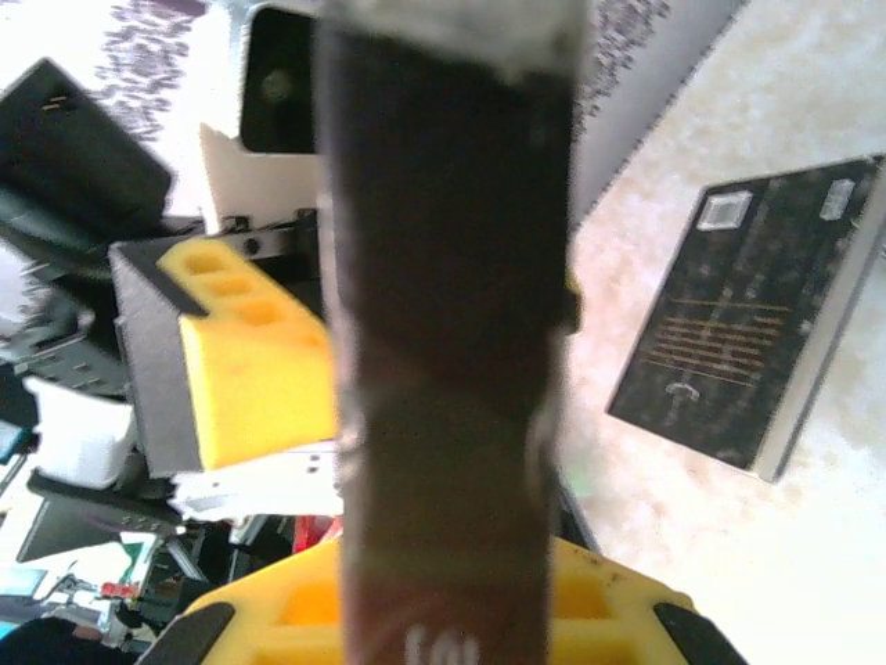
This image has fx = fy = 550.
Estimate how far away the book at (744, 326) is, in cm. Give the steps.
Real size ≈ 21.4 cm
Opposite edges: (691, 448), (814, 168)
Size in the image = √((814 - 691)² + (448 - 168)²) = 306 px
Distance from the camera = focal length · real size / size in the image = 550 · 21.4 / 306 = 38.5 cm
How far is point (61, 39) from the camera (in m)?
0.51
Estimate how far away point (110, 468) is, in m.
0.40
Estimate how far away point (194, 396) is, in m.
0.12
